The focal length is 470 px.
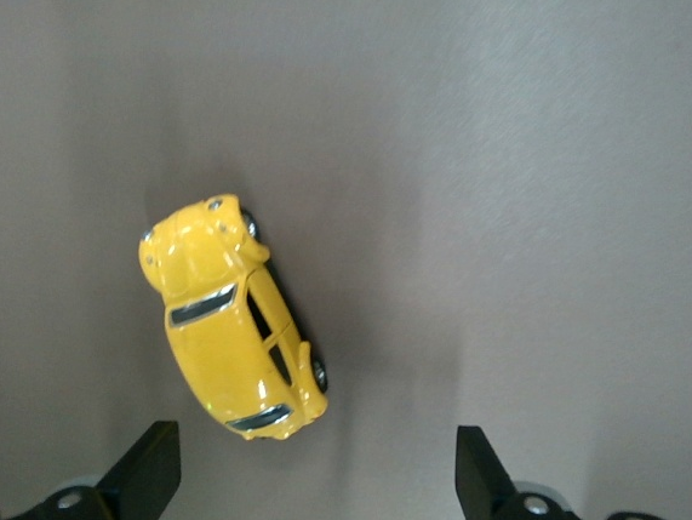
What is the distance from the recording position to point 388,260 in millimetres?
196

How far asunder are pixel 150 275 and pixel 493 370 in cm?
14.8

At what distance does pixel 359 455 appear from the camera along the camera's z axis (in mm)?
215

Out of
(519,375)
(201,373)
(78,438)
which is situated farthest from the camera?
(78,438)

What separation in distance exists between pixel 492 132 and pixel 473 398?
11.2cm

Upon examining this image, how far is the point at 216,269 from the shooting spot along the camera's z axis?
180mm

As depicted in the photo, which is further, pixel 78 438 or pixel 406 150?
pixel 78 438

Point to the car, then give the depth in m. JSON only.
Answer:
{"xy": [229, 324], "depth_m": 0.171}

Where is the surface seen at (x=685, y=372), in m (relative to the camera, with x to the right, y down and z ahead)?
(0.142, 0.047, 0.193)

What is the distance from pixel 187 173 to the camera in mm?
197

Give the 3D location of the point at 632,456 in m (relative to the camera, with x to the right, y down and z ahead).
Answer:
(0.126, 0.087, 0.203)

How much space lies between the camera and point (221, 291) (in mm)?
177

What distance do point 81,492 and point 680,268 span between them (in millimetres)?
217

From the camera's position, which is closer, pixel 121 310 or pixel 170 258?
pixel 170 258

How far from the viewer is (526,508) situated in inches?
4.02

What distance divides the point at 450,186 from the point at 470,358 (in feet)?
0.24

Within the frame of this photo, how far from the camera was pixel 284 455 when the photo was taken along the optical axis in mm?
219

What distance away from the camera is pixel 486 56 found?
0.18 metres
